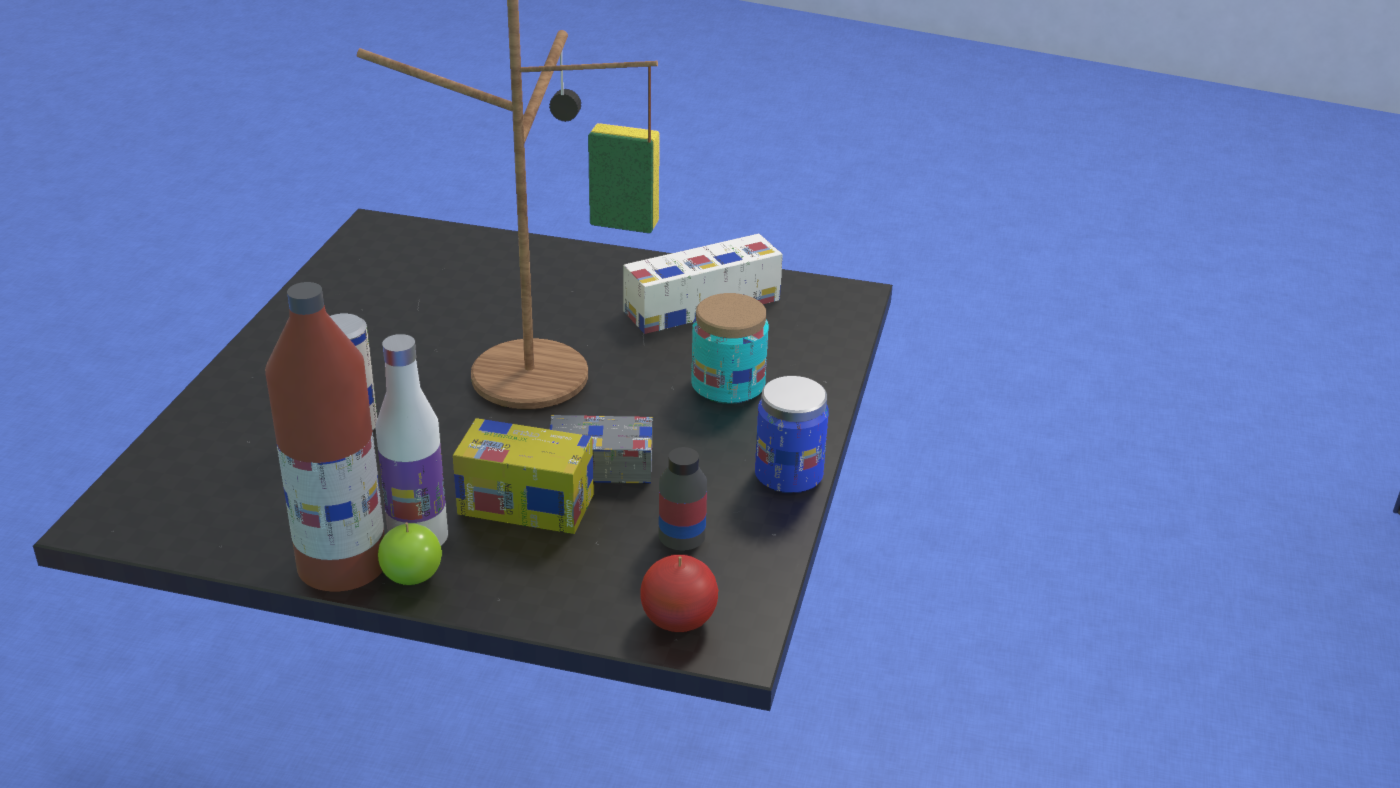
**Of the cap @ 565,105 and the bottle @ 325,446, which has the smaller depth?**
The bottle, it seems.

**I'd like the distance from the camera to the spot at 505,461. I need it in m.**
1.54 m or so.

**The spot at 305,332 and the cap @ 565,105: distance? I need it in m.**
They're about 0.54 m apart.

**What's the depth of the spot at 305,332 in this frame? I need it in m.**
The camera is 1.36 m from the spot at 305,332.

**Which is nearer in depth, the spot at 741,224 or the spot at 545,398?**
That's the spot at 545,398.

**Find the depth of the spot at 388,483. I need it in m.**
I'd say 1.50 m.

